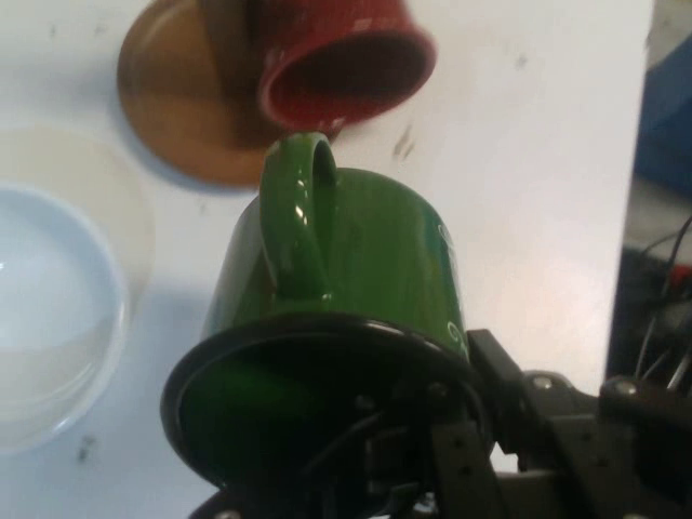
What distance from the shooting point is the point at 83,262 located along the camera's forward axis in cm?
39.5

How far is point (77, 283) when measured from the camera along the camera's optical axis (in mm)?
396

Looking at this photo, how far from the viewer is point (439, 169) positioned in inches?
16.86

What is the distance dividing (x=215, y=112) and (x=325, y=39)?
0.365 feet

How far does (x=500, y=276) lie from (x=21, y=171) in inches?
12.08

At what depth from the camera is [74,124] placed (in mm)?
417

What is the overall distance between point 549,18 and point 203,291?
295 millimetres

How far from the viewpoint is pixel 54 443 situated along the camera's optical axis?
1.279 ft

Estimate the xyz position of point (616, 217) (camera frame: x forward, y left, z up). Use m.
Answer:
(0.431, -0.177, 0.027)

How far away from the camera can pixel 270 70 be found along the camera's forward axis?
1.101 feet

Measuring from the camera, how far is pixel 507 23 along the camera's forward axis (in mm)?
446

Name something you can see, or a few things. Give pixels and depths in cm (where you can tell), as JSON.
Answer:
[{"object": "handle", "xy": [293, 211]}, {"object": "pale bowl", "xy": [55, 314], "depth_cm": 39.6}]

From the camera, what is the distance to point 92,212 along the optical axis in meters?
0.405

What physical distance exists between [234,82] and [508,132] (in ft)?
0.594

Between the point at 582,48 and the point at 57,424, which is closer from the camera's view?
the point at 57,424

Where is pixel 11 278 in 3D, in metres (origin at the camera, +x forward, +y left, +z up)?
(0.395, 0.200, -0.012)
